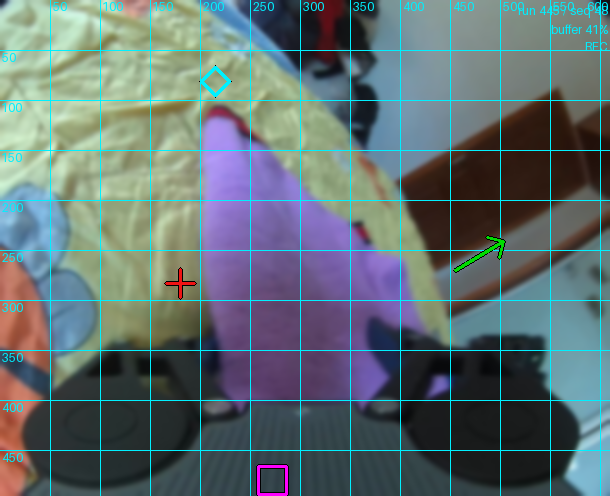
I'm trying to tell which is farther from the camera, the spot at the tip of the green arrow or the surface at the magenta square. spot at the tip of the green arrow
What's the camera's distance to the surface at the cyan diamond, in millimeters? 273
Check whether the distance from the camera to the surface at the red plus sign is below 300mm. Yes.
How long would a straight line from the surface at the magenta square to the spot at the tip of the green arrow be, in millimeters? 2692
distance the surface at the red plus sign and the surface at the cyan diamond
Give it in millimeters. 254
